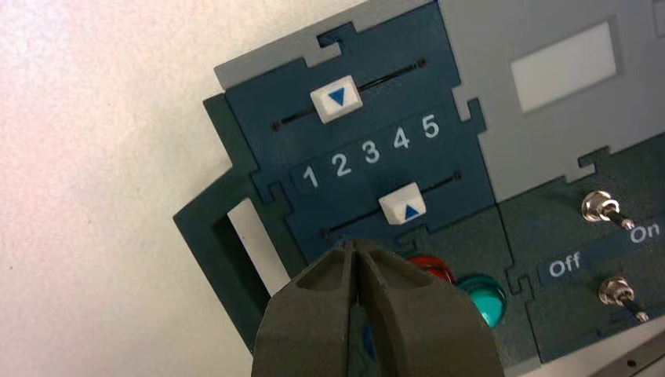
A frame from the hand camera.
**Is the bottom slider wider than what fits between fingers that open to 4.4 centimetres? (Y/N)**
N

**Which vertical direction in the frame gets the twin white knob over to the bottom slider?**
down

